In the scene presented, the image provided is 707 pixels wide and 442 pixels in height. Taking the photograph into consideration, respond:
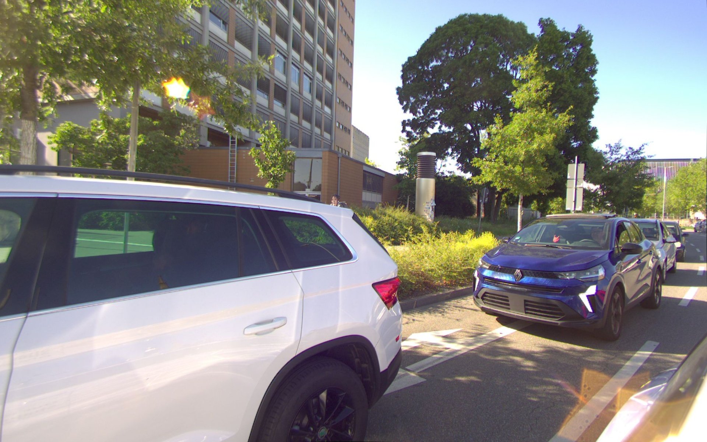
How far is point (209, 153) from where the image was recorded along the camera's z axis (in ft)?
81.4

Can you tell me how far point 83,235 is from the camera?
1.35m

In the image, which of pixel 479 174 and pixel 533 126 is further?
pixel 479 174

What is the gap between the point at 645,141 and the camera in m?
27.2

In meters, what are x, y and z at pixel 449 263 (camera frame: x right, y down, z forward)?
(2.13, 0.96, 7.76)

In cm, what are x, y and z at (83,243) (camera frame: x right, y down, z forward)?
(-98, 10, 135)

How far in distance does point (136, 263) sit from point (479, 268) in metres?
4.52

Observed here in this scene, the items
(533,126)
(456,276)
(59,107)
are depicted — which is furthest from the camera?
(533,126)

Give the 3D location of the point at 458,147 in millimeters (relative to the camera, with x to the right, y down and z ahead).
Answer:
(10052, -6105, 33459)

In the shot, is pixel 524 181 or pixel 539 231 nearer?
pixel 539 231

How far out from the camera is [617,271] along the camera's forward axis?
14.7 ft

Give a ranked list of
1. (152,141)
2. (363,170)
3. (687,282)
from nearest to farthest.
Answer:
(687,282) < (152,141) < (363,170)

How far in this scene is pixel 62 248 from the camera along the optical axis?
1.33 m

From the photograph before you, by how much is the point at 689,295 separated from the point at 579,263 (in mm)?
4997

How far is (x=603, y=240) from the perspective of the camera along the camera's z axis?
5890 millimetres

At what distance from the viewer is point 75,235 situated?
1.40 m

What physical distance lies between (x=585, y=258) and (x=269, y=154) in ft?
48.8

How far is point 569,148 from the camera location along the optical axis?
31469 millimetres

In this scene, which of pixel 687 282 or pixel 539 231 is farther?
pixel 687 282

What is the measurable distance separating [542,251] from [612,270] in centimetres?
79

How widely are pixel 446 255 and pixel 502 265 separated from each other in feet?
9.49

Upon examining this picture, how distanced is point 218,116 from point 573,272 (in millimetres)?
4689

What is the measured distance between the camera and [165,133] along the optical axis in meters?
22.4
